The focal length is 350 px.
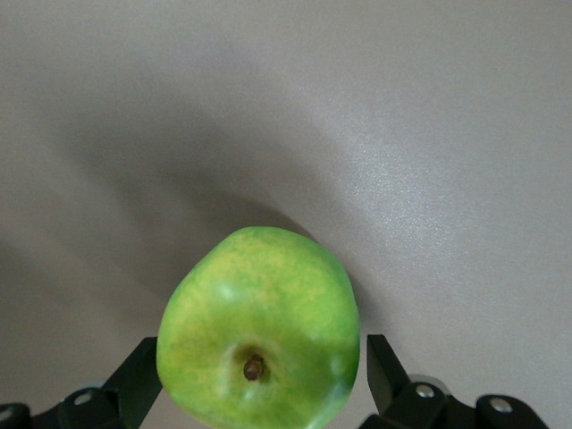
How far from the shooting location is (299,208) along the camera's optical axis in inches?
6.71

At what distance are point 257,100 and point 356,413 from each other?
170 millimetres

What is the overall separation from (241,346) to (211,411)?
0.03m

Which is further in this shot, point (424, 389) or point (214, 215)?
point (214, 215)

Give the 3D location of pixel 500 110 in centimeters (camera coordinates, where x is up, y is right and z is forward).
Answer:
(4.9, 9.9, 16.0)

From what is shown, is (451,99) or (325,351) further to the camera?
(451,99)

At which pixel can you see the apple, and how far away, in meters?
(260, 296), 0.118 meters

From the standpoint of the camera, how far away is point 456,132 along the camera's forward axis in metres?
0.16

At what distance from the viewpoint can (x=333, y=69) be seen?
6.35 inches

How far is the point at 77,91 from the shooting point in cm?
16.8

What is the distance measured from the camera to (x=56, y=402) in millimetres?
191

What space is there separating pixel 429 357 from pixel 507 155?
108 mm

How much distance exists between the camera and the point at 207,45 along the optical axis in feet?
0.53

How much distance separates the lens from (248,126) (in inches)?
6.55

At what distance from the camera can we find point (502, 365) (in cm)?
17.6

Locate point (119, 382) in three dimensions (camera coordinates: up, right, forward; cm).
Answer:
(-5.6, -5.6, 11.4)

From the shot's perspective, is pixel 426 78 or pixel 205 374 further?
pixel 426 78

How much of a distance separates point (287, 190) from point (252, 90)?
50 millimetres
